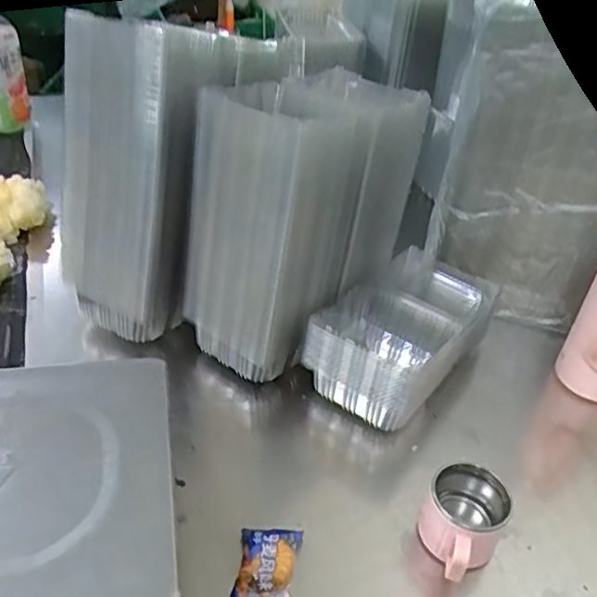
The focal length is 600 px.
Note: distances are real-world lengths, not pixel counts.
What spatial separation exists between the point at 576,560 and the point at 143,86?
1.865 ft

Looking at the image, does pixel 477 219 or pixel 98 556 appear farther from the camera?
pixel 477 219

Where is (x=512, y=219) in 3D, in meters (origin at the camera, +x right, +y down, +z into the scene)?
(0.258, -0.096, 0.730)

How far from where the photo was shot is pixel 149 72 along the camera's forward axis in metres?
0.57

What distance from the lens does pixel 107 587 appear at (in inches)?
13.81

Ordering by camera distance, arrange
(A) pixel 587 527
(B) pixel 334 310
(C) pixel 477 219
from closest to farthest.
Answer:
(A) pixel 587 527 → (B) pixel 334 310 → (C) pixel 477 219

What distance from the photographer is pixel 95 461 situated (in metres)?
0.43

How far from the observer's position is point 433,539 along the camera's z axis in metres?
0.51

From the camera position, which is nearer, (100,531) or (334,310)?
(100,531)

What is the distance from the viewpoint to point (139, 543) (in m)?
0.38

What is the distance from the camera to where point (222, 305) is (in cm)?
64.4

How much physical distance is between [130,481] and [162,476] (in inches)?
0.90

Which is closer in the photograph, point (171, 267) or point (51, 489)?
point (51, 489)

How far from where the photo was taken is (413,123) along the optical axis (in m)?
0.65

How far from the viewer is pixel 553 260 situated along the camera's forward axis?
73.9cm

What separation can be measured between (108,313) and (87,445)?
0.28m

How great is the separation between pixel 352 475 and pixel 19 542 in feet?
1.18

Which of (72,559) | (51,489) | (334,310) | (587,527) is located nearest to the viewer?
(72,559)

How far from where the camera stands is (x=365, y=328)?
2.261ft

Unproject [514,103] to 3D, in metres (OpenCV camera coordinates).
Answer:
(0.235, -0.213, 0.660)

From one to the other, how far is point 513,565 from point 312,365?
0.845ft

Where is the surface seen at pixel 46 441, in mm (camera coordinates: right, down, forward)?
(-183, 104, 440)

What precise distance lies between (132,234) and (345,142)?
269mm
